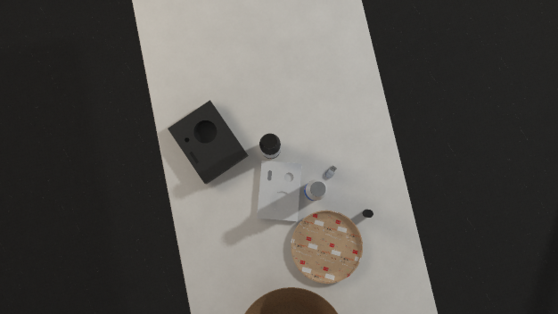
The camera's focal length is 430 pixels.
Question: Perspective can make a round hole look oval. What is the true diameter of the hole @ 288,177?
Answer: About 0.021 m

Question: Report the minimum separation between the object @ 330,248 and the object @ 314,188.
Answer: About 0.024 m

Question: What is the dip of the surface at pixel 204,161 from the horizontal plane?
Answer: About 0 degrees

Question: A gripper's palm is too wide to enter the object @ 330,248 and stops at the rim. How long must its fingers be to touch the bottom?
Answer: About 0.010 m

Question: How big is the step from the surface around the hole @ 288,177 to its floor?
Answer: About 0.004 m

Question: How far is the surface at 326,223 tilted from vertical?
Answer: About 89 degrees

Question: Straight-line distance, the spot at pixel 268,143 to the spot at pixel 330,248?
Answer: About 0.286 m

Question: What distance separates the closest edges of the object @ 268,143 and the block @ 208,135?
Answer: About 0.031 m

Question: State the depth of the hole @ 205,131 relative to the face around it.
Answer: About 0.027 m

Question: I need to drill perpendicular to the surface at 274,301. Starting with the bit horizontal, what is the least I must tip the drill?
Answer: About 28 degrees

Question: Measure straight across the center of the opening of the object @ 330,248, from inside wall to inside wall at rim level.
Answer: About 0.154 m

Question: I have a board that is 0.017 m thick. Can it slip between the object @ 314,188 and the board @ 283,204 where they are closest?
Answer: No

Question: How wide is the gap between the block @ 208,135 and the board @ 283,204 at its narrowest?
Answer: About 0.033 m

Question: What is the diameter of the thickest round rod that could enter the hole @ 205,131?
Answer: About 0.052 m

